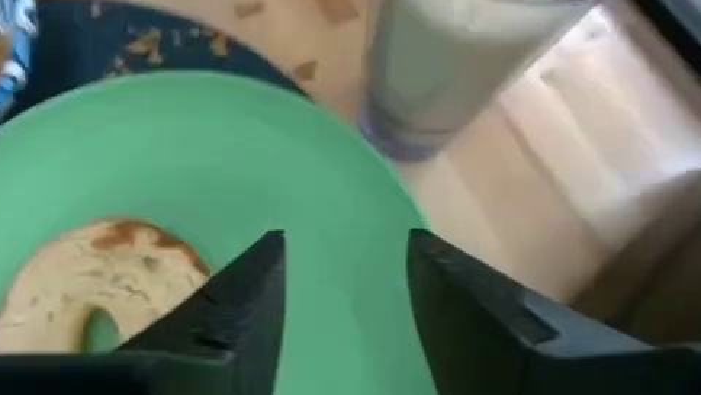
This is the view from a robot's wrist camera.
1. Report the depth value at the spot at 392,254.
About 0.24 meters.
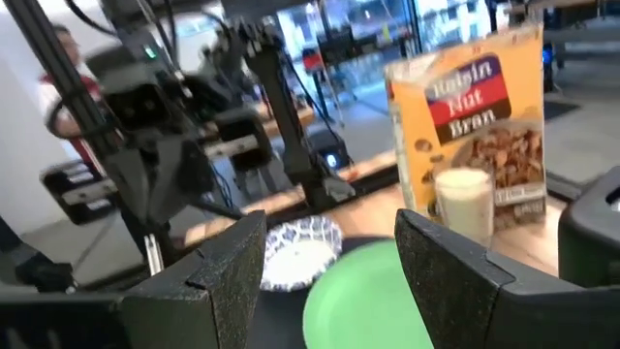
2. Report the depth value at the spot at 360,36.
About 4.46 meters.
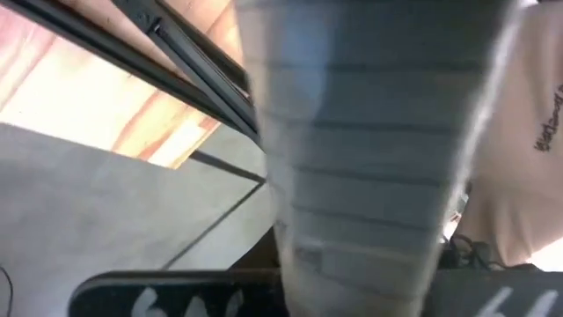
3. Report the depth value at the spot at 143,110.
About 0.33 meters.
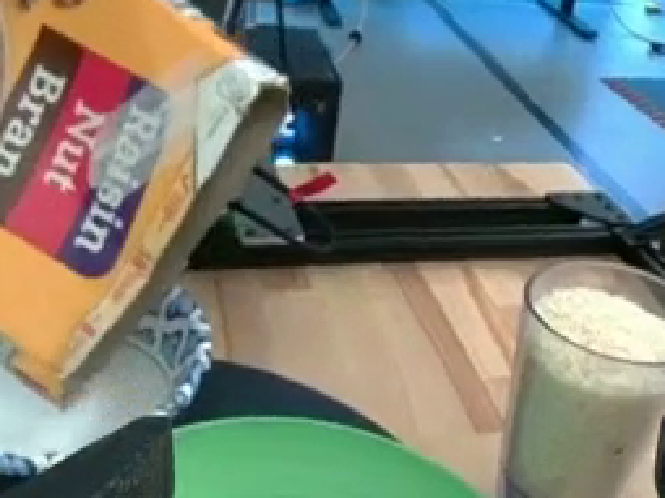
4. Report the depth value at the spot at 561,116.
About 3.39 meters.
